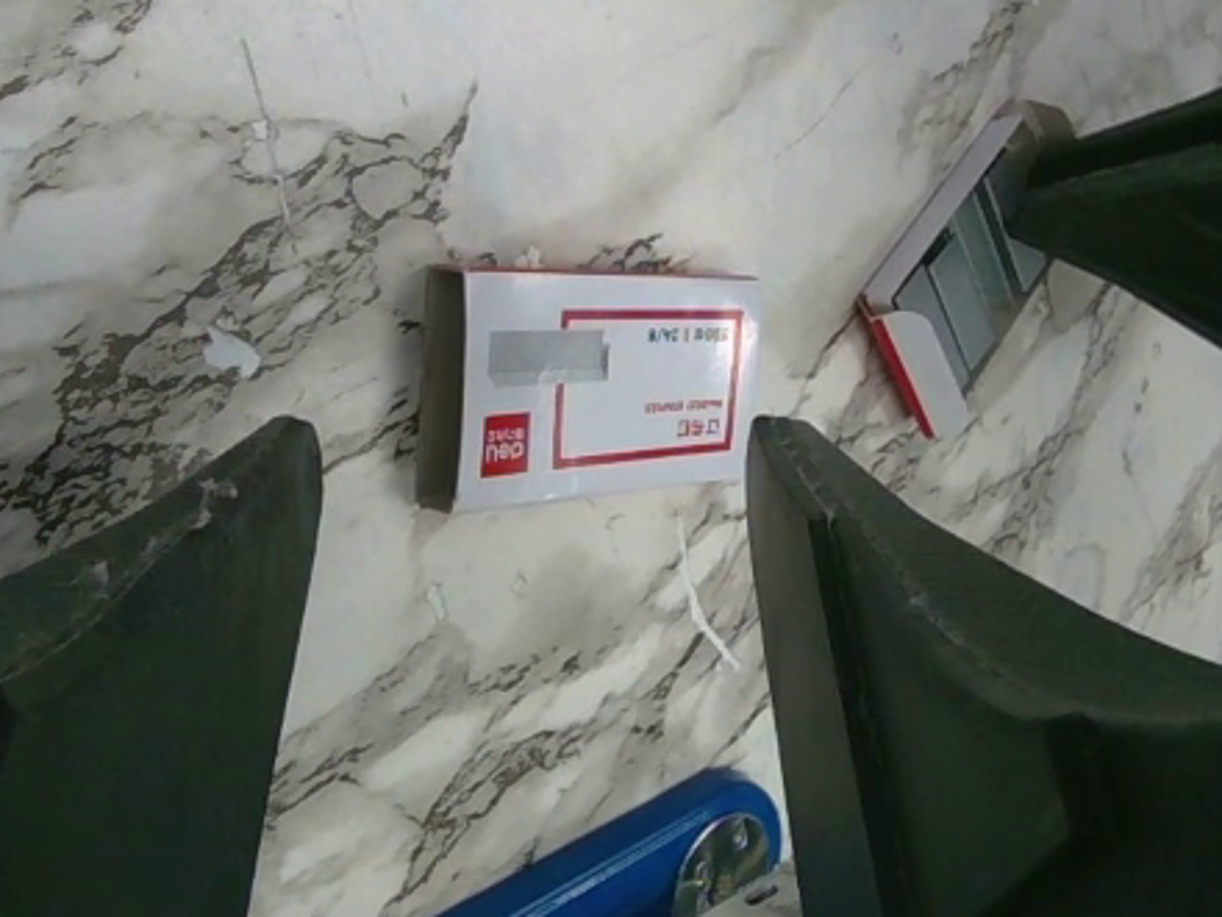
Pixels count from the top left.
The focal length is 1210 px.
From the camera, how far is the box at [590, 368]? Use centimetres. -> 21
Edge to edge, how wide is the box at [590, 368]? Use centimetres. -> 4
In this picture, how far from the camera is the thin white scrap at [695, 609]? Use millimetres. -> 243
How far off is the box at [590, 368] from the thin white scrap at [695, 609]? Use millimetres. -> 67
